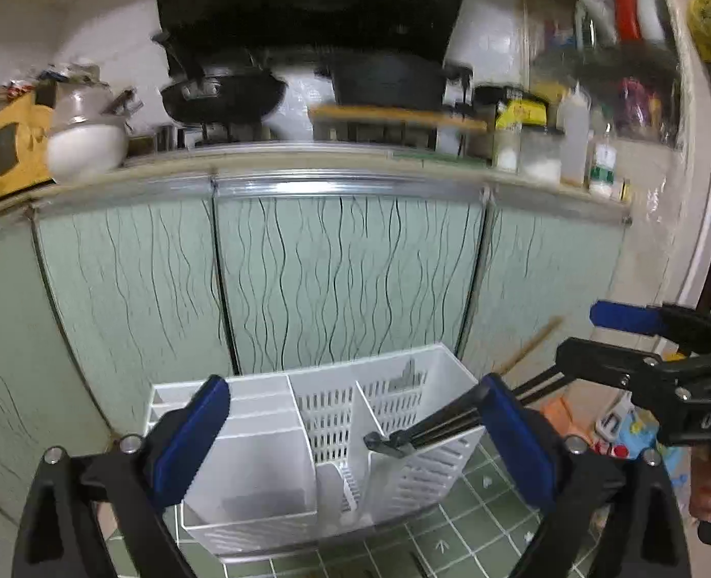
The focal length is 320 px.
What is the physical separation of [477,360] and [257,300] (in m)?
0.460

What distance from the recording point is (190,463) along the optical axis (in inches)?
2.92

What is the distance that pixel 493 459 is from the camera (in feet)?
1.122

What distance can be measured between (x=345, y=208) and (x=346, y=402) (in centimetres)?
31.2

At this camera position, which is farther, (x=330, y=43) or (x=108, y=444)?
(x=330, y=43)

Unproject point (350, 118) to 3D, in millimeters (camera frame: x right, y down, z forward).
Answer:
(-9, -366, 607)

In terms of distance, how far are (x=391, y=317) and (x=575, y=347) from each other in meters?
0.451

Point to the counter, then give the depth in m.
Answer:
(300,154), 0.452 m

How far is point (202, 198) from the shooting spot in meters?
0.437

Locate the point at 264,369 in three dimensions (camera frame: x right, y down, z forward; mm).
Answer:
(-180, 157, 590)

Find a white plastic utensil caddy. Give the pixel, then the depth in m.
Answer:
(300, 445), 0.175 m

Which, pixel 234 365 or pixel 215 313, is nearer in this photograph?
pixel 215 313

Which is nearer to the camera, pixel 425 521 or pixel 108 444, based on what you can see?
pixel 425 521

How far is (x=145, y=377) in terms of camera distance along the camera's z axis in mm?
569

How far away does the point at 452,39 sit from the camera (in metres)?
0.811

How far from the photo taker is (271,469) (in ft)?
0.577

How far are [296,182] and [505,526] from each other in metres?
0.538

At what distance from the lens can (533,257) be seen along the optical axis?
0.535m

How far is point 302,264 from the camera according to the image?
508mm
